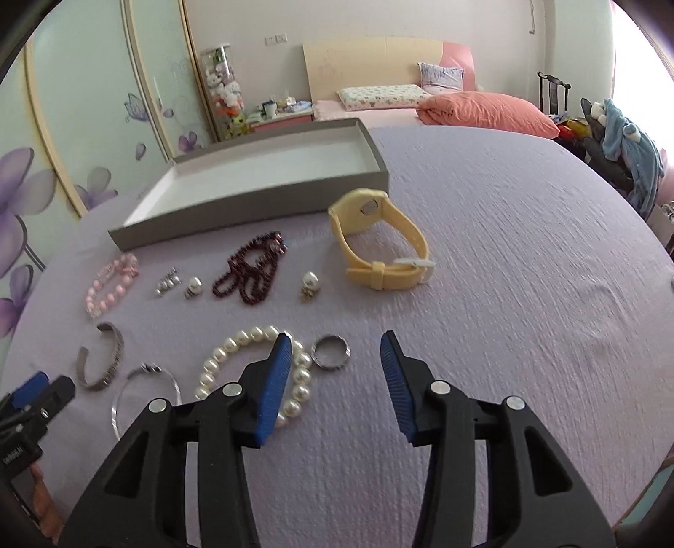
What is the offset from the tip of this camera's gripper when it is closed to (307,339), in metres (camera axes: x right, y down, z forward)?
(-0.018, 0.003, 0.023)

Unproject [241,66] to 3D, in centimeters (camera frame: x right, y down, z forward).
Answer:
(-77.5, -168.9, 151.2)

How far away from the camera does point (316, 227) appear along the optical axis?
0.725 feet

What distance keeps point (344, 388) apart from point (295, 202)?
16.1 cm

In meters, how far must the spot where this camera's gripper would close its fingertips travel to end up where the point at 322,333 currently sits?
0.026

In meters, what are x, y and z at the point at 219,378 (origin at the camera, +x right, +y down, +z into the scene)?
(-0.071, 0.064, 0.138)

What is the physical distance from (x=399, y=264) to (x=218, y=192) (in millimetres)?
252

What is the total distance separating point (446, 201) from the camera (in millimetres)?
231

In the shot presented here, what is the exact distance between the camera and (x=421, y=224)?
0.210 m

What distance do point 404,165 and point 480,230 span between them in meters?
0.134

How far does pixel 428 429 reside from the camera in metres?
0.061

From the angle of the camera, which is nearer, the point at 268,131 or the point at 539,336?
the point at 539,336

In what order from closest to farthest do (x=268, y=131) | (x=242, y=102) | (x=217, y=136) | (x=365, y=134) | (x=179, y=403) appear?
(x=179, y=403), (x=365, y=134), (x=268, y=131), (x=242, y=102), (x=217, y=136)

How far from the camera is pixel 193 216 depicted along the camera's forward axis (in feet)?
0.731

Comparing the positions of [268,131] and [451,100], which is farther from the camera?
[451,100]

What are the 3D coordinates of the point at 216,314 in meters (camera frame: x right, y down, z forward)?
(-0.086, 0.029, 0.170)

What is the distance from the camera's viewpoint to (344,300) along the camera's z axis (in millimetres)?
168

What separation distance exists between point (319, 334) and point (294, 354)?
0.020m

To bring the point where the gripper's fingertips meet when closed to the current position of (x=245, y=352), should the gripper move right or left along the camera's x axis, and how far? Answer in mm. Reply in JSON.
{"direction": "left", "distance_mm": 57}

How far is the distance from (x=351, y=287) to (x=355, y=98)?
1788 mm

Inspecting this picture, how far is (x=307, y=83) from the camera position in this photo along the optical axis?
1718 mm

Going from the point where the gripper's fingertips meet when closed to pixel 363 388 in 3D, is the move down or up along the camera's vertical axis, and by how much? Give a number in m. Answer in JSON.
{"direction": "down", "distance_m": 0.024}

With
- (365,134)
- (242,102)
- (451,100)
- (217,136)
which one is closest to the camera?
(365,134)

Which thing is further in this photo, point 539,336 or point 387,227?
point 387,227

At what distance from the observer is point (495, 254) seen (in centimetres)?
17.8

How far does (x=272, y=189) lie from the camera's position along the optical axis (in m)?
0.211

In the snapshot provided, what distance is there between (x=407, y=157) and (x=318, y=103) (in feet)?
6.235
